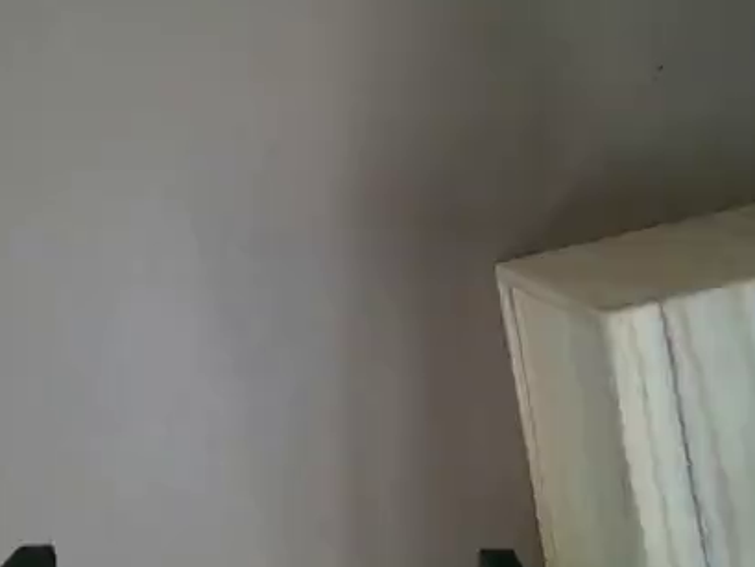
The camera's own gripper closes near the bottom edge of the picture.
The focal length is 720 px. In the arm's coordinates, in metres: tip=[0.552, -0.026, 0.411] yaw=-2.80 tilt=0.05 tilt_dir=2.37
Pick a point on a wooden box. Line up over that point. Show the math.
Wooden box: at (706, 362)
Where the gripper would land: (295, 301)
Gap right in the picture ≈ 0.208 m
Gap up in the picture ≈ -0.004 m
Picture right, in the arm's axes = (cos(yaw), sin(yaw)) = (cos(-2.80), sin(-2.80)) = (-0.942, -0.335)
Picture up, in the arm's axes = (-sin(yaw), cos(yaw)) = (0.335, -0.942)
Move = gap right × picture right + gap up × picture up = 0.208 × (-0.942, -0.335) + (-0.004) × (0.335, -0.942) = (-0.197, -0.066) m
Goal = tip + move = (0.552, -0.026) + (-0.197, -0.066) = (0.355, -0.092) m
Length of the move = √((-0.197)² + (-0.066)²) = 0.208 m
Already lined up (within 0.02 m)? 0.208 ≥ 0.02, so no
